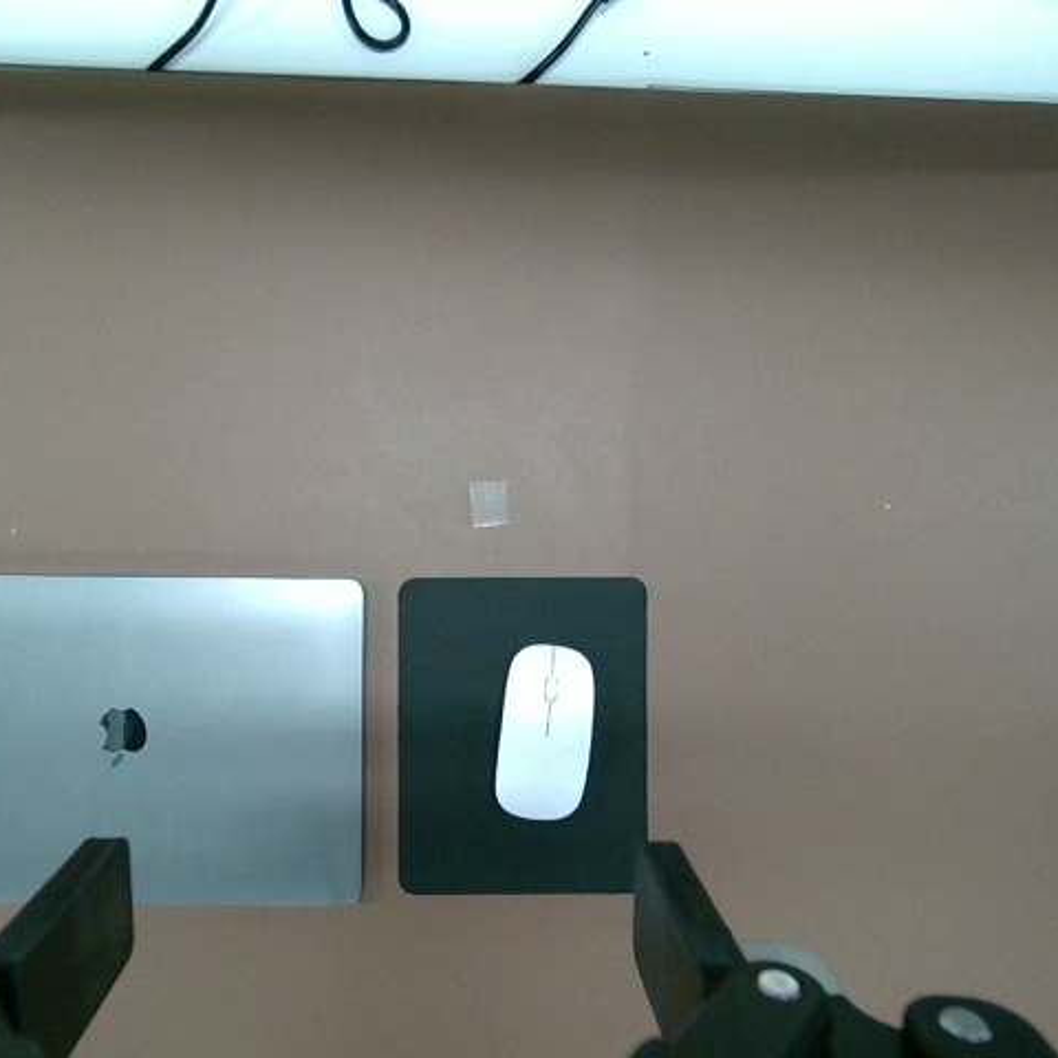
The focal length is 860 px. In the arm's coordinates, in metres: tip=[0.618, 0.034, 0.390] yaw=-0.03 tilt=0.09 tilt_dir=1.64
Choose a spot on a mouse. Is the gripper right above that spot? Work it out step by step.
Mouse: pixel (547, 710)
Going straight down, the gripper lands at: (430, 634)
Gap right in the image ≈ 0.077 m
Gap up in the image ≈ -0.051 m
Image right, in the arm's axes = (cos(yaw), sin(yaw)) = (cos(-0.03), sin(-0.03)) = (1.000, -0.030)
Image up, in the arm's axes = (-sin(yaw), cos(yaw)) = (0.030, 1.000)
Move = gap right × image right + gap up × image up = 0.077 × (1.000, -0.030) + (-0.051) × (0.030, 1.000) = (0.075, -0.053) m
New position = tip + move = (0.618, 0.034) + (0.075, -0.053) = (0.693, -0.019) m
Length of the move = √(0.075² + (-0.053)²) = 0.092 m
Lined up (within 0.02 m)? 0.092 ≥ 0.02, so no
